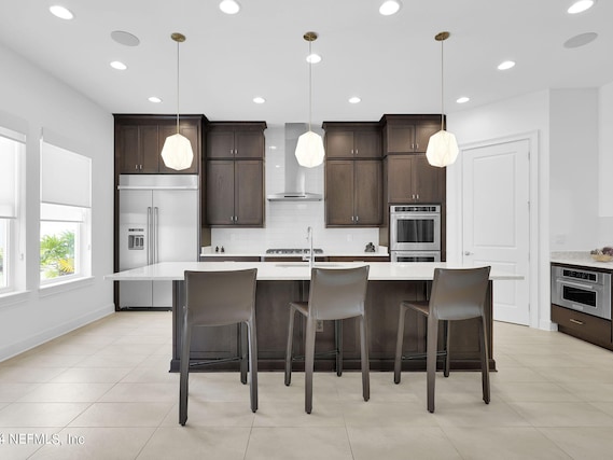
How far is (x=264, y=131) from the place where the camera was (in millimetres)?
5536

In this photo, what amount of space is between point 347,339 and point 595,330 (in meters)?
2.70

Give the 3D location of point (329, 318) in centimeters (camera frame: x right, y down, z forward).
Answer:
(15, 60, 230)

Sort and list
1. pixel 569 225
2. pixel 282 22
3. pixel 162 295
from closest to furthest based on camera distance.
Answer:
pixel 282 22
pixel 569 225
pixel 162 295

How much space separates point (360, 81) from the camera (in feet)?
12.6

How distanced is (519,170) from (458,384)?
2.96m

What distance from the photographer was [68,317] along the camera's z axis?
158 inches

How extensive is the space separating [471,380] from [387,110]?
3560 mm

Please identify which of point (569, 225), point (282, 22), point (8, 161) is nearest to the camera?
point (282, 22)

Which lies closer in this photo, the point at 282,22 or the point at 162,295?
the point at 282,22

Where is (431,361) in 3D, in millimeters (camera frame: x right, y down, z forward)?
(806, 847, 2188)

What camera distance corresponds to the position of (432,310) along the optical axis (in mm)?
2256

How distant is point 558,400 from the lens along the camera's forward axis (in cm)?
237

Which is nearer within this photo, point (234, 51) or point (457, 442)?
point (457, 442)

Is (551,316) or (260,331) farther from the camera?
(551,316)

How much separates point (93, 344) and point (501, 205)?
5.06 m

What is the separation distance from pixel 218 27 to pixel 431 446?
3345 mm

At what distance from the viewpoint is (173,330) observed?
283 cm

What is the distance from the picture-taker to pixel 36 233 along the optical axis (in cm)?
353

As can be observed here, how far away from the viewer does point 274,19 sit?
274 centimetres

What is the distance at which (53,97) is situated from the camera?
12.4 feet

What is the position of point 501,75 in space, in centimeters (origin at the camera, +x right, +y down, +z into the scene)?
(215, -170, 373)

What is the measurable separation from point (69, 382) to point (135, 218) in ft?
8.96
